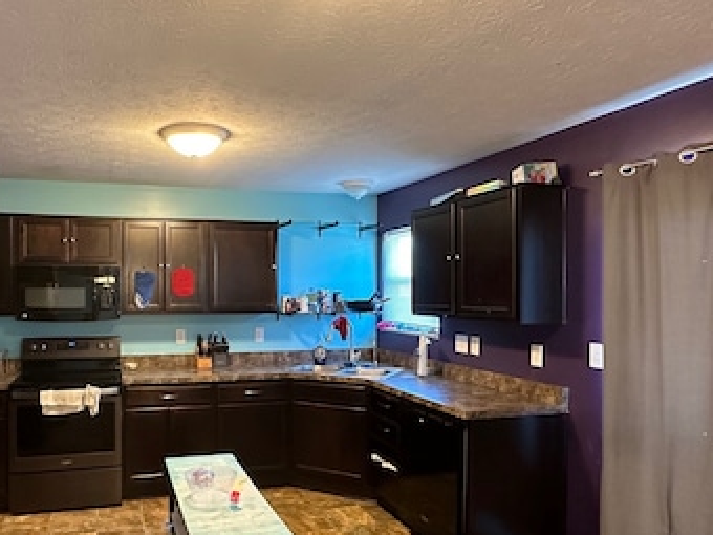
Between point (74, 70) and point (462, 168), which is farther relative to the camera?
point (462, 168)

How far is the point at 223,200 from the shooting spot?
4.72m

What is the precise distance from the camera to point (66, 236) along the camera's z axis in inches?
155

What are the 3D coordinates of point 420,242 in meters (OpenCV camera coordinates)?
(0.40, -0.16, 4.11)

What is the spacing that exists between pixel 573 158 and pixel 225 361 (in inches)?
118

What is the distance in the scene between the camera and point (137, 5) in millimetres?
1634

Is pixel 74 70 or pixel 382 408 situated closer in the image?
pixel 74 70

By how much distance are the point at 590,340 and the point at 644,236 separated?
25.3 inches

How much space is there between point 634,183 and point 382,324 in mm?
2699

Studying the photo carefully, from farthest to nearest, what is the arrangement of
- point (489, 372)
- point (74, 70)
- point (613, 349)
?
1. point (489, 372)
2. point (613, 349)
3. point (74, 70)

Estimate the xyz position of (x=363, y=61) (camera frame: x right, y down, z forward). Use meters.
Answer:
(0.00, -0.79, 2.22)

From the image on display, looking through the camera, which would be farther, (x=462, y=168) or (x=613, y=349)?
(x=462, y=168)

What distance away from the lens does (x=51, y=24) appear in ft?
5.53

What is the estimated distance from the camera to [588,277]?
325 cm

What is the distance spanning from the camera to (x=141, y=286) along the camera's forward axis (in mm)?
4196

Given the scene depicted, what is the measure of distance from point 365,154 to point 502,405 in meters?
1.77

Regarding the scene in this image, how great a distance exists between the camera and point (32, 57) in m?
1.91

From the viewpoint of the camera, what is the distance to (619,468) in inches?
115

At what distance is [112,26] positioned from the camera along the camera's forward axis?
174 centimetres

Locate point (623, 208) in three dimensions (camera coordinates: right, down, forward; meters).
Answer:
(1.22, -0.26, 2.97)

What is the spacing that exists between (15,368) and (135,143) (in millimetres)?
2208

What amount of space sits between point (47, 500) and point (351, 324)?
9.79 ft

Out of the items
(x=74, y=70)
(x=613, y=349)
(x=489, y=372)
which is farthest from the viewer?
(x=489, y=372)
